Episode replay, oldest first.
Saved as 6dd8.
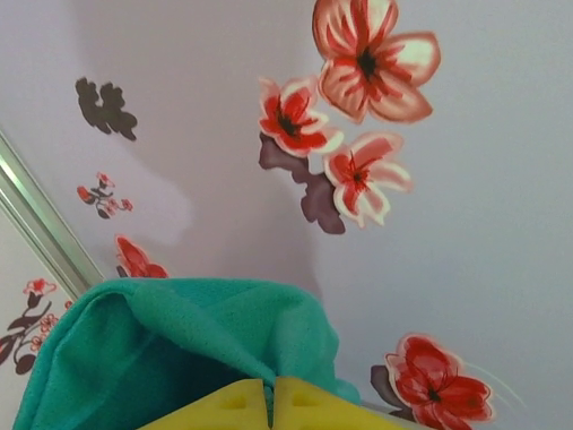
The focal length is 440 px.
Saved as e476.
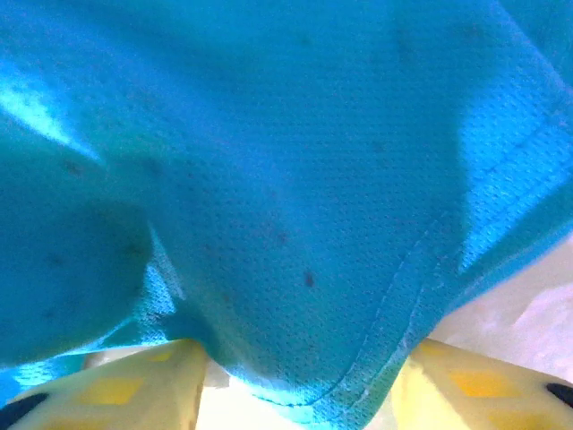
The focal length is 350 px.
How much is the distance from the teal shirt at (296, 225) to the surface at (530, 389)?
Approximately 5.4 cm.

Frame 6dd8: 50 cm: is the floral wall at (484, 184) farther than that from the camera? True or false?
False.

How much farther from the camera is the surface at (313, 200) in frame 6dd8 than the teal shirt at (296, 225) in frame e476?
18.4 cm.

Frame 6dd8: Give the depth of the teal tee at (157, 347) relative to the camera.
Approximately 11.4 cm.

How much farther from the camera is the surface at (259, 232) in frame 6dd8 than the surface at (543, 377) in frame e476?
24.1 cm.

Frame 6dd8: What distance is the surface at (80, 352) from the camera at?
Approximately 10.0 cm.

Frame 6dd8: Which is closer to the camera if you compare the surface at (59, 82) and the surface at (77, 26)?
The surface at (77, 26).

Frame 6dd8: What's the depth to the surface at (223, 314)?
Approximately 10.9 cm.

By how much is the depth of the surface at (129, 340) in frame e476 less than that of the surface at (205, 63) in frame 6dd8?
15.4 cm.

